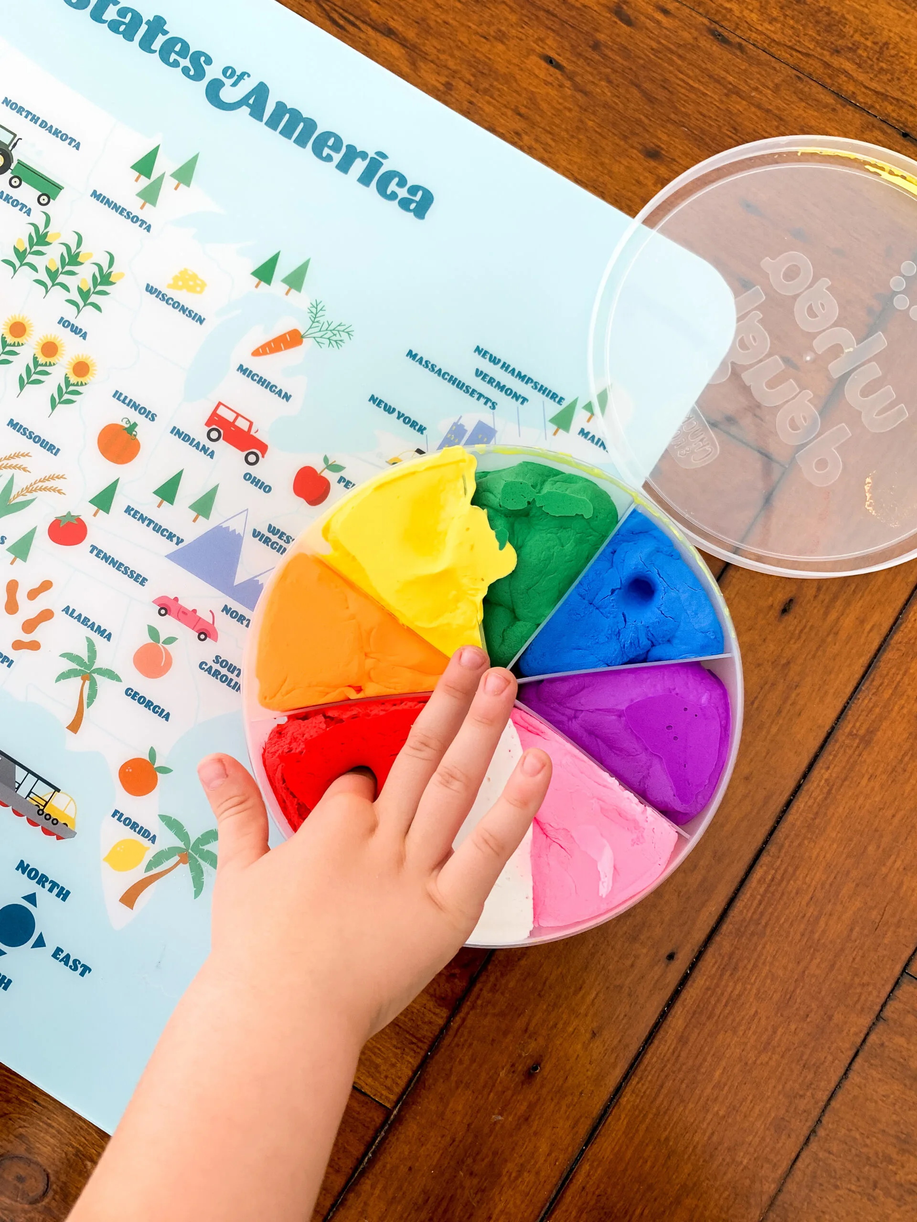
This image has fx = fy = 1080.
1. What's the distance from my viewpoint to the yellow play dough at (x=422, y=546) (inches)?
13.6 inches.
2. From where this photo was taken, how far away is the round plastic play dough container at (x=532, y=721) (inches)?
13.7 inches.
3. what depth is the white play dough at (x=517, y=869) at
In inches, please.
13.6 inches.
